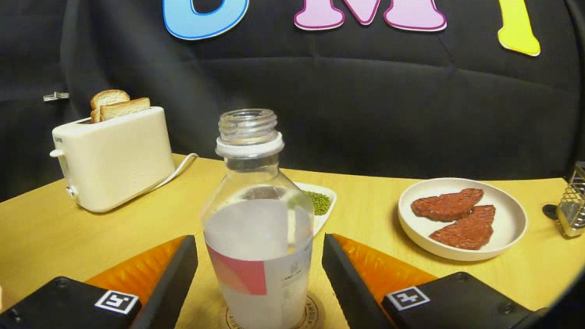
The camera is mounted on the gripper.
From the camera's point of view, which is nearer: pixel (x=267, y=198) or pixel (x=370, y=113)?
pixel (x=267, y=198)
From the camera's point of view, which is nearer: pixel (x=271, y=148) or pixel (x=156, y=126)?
pixel (x=271, y=148)
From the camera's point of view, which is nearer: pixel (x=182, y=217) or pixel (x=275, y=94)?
pixel (x=182, y=217)
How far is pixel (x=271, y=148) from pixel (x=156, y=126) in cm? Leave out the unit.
39.9
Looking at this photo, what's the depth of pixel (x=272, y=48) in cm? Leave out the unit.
49.2
